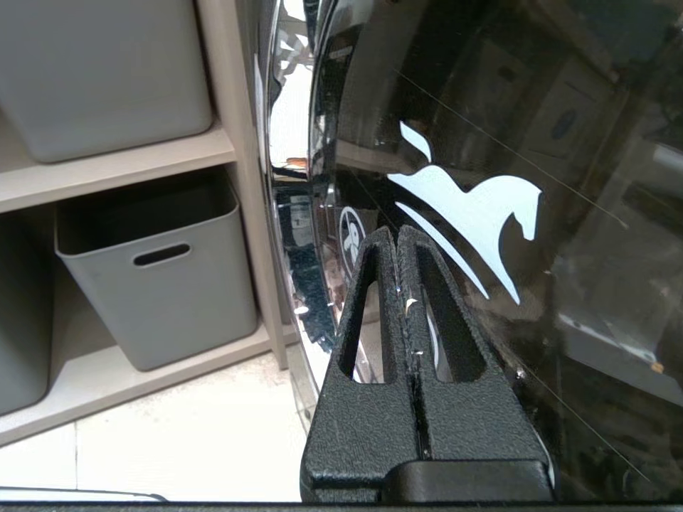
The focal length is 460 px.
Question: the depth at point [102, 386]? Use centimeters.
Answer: 82.2cm

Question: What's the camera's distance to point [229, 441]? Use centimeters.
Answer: 78.6cm

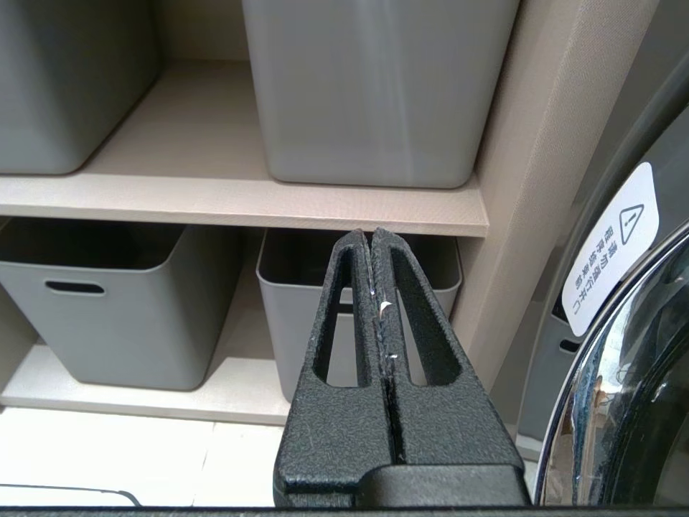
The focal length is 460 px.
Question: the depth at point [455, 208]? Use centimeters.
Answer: 50.3cm

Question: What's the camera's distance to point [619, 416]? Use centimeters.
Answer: 23.4cm

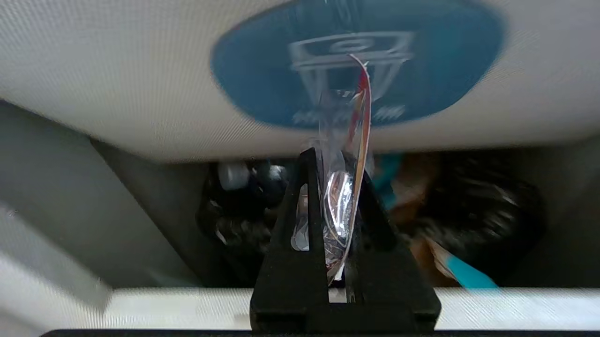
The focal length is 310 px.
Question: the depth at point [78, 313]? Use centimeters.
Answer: 16.7cm

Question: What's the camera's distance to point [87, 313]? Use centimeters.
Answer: 16.9cm

